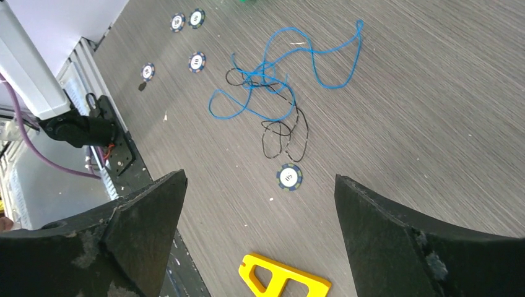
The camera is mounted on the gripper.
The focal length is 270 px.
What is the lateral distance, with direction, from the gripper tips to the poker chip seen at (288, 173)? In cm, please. 3.9 cm right.
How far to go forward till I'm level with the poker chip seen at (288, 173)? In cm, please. 14.1 cm.
